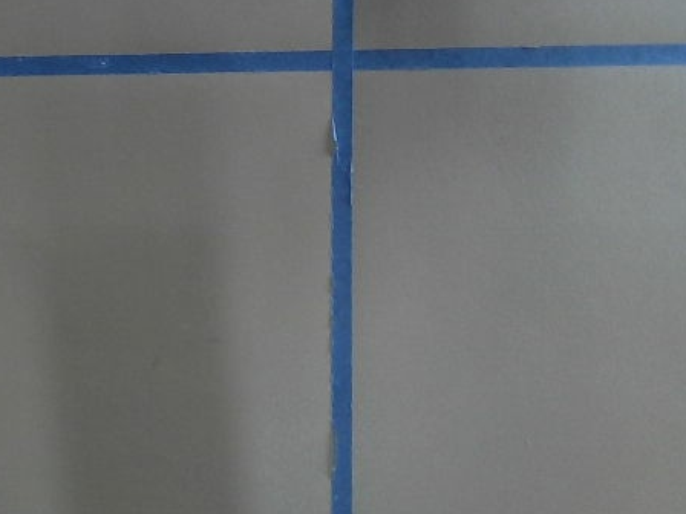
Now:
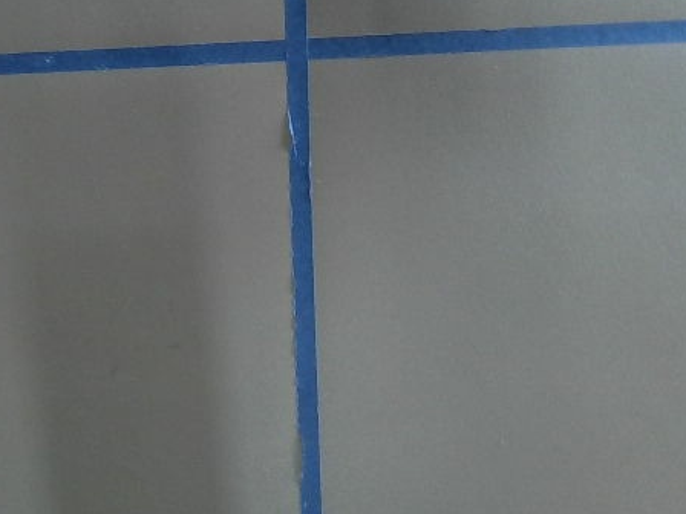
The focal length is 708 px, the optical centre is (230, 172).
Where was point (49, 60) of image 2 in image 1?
[105, 62]
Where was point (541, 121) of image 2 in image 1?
[575, 136]
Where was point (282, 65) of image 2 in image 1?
[328, 74]
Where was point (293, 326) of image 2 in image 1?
[330, 325]
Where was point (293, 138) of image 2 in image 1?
[336, 144]
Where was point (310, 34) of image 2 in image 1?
[356, 46]
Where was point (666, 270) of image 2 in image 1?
out of view
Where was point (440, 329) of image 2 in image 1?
[472, 332]
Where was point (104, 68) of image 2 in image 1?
[157, 71]
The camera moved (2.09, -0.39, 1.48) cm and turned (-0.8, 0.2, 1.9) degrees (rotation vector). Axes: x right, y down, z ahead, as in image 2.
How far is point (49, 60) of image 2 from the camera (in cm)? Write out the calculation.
Same point in image 1: (105, 62)
Lens distortion: small
With the camera's turn undone = (105, 62) rotated by (0.8, -0.2, -1.9) degrees = (98, 56)
Parallax in x = 98 - 49 = 49 px
Pixels from centre = 98 - 230 = -132 px
Depth = (focal length · move right - pixels from centre · move ahead) / parallax = (708 · 2.09 - (-132) · 1.48) / 49 = (1479.72 - (-195.36)) / 49 = 1675.08 / 49 = 34.2 cm
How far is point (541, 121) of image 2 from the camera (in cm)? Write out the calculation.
Same point in image 1: (575, 136)
Lens distortion: small
With the camera's turn undone = (575, 136) rotated by (0.8, -0.2, -1.9) degrees = (571, 115)
Parallax in x = 571 - 541 = 30 px
Pixels from centre = 571 - 230 = 341 px
Depth = (focal length · move right - pixels from centre · move ahead) / parallax = (708 · 2.09 - 341 · 1.48) / 30 = (1479.72 - 504.68) / 30 = 975.04 / 30 = 32.5 cm
